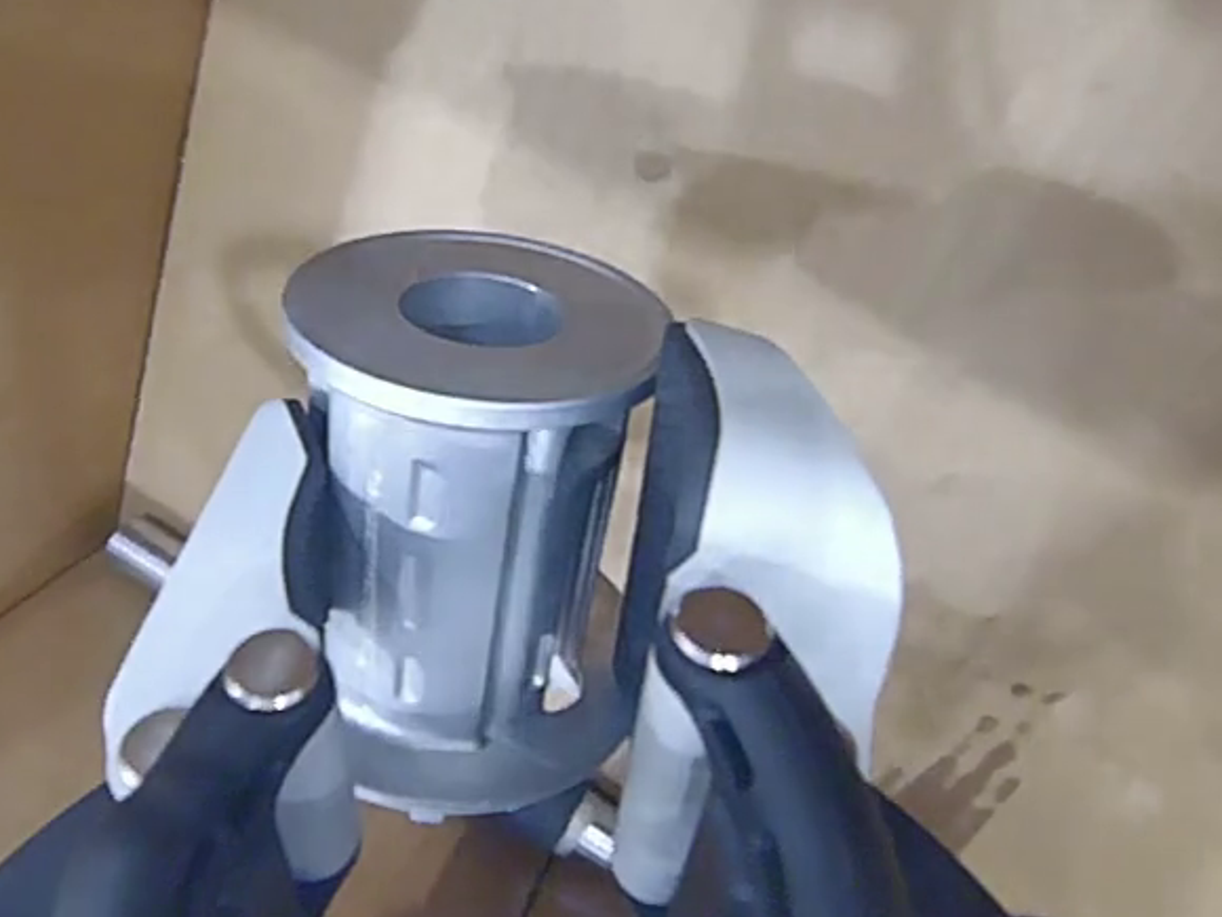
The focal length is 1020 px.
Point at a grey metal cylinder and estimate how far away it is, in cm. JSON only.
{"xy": [477, 376], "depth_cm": 10.5}
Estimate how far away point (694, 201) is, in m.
0.19
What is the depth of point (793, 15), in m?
0.17
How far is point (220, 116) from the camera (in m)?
0.21
